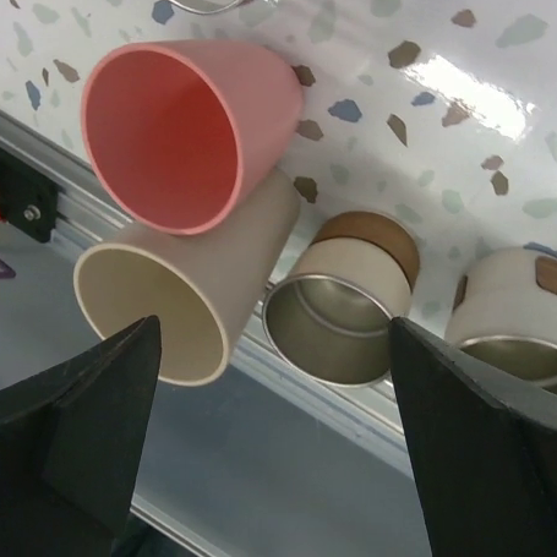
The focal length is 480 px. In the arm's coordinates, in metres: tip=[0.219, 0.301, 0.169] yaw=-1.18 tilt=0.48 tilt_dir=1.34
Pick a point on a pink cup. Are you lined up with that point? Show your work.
Pink cup: pixel (190, 121)
Where the gripper would land: (386, 153)
Error right in the picture ≈ -0.094 m
Error up in the picture ≈ 0.021 m
Picture right, in the arm's axes = (cos(yaw), sin(yaw)) = (cos(-1.18), sin(-1.18)) = (0.381, -0.925)
Picture up, in the arm's axes = (-sin(yaw), cos(yaw)) = (0.925, 0.381)
Move = error right × picture right + error up × picture up = -0.094 × (0.381, -0.925) + 0.021 × (0.925, 0.381) = (-0.016, 0.095) m
New position = tip + move = (0.219, 0.301) + (-0.016, 0.095) = (0.203, 0.396) m
Distance to move = √((-0.016)² + 0.095²) = 0.096 m
Lined up (within 0.02 m)? 0.096 ≥ 0.02, so no
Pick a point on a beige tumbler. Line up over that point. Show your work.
Beige tumbler: pixel (326, 317)
Where the gripper would land: (386, 153)
Error right in the picture ≈ -0.019 m
Error up in the picture ≈ -0.100 m
Picture right, in the arm's axes = (cos(yaw), sin(yaw)) = (cos(-1.18), sin(-1.18)) = (0.381, -0.925)
Picture up, in the arm's axes = (-sin(yaw), cos(yaw)) = (0.925, 0.381)
Move = error right × picture right + error up × picture up = -0.019 × (0.381, -0.925) + (-0.100) × (0.925, 0.381) = (-0.100, -0.021) m
New position = tip + move = (0.219, 0.301) + (-0.100, -0.021) = (0.119, 0.280) m
Distance to move = √((-0.100)² + (-0.021)²) = 0.102 m
Lined up before the move (within 0.02 m)? 0.102 ≥ 0.02, so no
